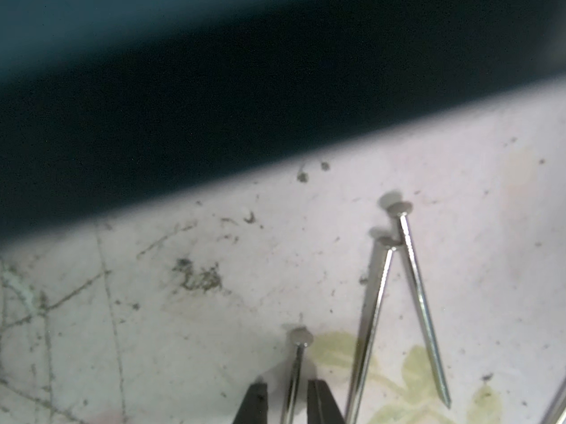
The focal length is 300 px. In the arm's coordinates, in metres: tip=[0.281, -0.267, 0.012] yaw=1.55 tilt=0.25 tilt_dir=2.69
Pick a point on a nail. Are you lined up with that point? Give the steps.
Nail: pixel (399, 210)
Where the gripper would land: (289, 396)
Offset right in the picture: about 0.030 m
Offset up in the picture: about 0.057 m
Picture right, in the arm's axes = (cos(yaw), sin(yaw)) = (cos(1.55), sin(1.55)) = (0.021, 1.000)
Picture up, in the arm's axes = (-sin(yaw), cos(yaw)) = (-1.000, 0.021)
Move = offset right * picture right + offset up * picture up = 0.030 * (0.021, 1.000) + 0.057 * (-1.000, 0.021) = (-0.056, 0.031) m
Goal = tip + move = (0.281, -0.267) + (-0.056, 0.031) = (0.225, -0.236) m
Length of the move = sqrt((-0.056)^2 + 0.031^2) = 0.064 m
Lined up (within 0.02 m)? 0.064 >= 0.02, so no
